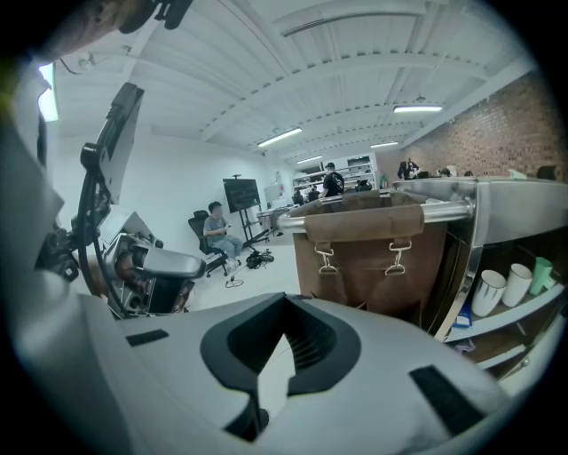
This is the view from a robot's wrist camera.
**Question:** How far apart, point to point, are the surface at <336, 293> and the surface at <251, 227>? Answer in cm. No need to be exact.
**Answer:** 368 centimetres.

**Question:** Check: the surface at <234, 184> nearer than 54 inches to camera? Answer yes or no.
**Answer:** No.

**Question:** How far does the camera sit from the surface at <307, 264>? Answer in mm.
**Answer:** 272 millimetres.

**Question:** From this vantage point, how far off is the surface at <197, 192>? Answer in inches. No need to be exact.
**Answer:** 99 inches.

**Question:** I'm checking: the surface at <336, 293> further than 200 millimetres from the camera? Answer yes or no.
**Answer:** Yes.

